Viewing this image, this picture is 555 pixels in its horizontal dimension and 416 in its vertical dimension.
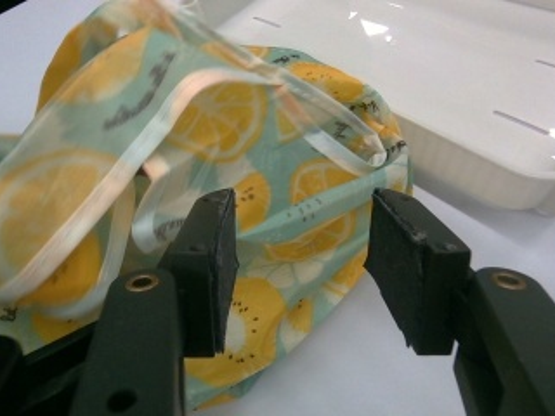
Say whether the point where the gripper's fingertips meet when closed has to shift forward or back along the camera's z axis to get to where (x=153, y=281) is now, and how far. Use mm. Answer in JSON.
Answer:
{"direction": "back", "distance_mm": 43}

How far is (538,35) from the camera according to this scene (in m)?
0.286

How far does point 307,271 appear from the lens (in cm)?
16.7

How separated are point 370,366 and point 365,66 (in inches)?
8.82

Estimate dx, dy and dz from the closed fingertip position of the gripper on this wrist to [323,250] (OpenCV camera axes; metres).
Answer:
(0.010, 0.013, 0.057)

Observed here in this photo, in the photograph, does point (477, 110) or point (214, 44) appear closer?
point (214, 44)

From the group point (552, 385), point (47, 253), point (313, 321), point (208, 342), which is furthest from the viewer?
point (313, 321)

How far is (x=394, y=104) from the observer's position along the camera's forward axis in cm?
27.1

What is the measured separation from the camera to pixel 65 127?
13.4cm

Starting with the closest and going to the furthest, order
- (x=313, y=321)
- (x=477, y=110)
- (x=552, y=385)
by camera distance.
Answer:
(x=552, y=385) < (x=313, y=321) < (x=477, y=110)

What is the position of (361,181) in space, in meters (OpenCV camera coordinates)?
(0.037, -0.012, 0.164)

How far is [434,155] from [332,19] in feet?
0.617

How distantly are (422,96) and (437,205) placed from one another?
93 millimetres

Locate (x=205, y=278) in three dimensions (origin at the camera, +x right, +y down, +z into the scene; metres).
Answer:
(-0.014, 0.014, 0.073)

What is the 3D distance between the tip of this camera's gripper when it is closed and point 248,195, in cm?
4.7

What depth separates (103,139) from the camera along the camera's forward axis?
13.1 cm

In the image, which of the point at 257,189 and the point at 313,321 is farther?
the point at 313,321

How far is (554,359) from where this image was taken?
0.052 metres

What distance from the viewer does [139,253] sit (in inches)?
4.93

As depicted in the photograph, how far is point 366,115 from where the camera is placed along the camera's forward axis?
0.620 feet

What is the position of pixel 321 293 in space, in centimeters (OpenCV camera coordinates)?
(2.1, 4.1, 17.8)

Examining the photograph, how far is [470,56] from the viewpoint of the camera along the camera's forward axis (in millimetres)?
286

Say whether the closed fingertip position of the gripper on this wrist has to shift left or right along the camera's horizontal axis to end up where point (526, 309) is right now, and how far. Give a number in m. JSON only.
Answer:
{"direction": "right", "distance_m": 0.031}

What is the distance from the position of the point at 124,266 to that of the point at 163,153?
42mm

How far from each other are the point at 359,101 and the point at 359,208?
0.192ft

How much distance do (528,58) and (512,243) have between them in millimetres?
160
